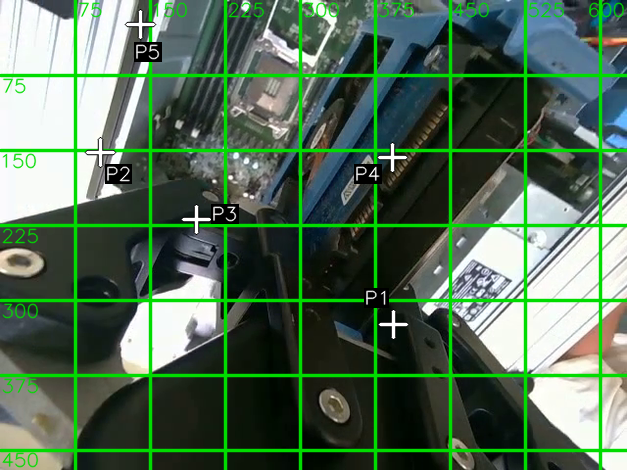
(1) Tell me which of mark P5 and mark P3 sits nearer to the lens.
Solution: mark P3
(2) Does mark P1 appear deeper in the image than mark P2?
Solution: No
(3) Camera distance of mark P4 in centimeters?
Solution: 9.6
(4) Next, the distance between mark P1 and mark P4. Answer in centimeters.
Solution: 4.4
